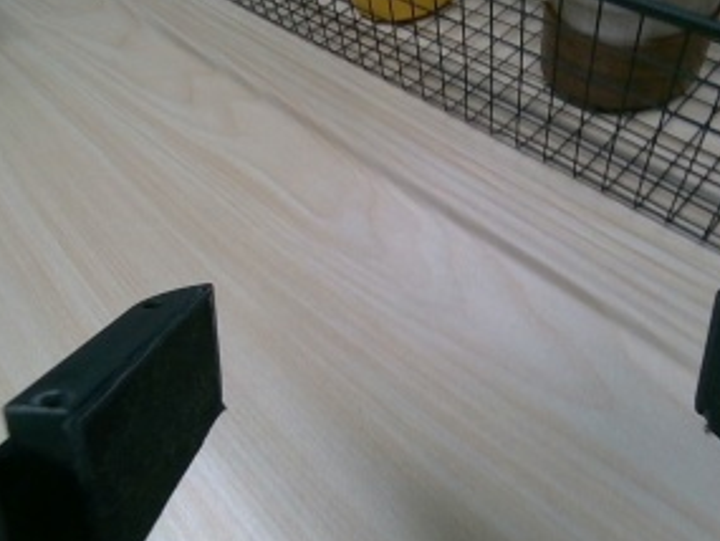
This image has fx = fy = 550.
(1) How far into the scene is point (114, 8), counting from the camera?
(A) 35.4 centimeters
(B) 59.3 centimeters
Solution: (A) 35.4 centimeters
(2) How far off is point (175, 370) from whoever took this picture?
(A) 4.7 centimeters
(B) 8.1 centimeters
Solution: (B) 8.1 centimeters
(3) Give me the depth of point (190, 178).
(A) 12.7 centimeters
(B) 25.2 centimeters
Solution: (B) 25.2 centimeters
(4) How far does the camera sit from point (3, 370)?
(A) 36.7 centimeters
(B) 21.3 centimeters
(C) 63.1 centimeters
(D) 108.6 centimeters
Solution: (B) 21.3 centimeters
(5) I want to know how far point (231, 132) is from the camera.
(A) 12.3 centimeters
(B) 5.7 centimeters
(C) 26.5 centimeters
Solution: (C) 26.5 centimeters
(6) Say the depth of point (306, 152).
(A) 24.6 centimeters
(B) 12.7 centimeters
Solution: (A) 24.6 centimeters
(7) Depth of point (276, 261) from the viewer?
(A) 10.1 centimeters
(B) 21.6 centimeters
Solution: (B) 21.6 centimeters
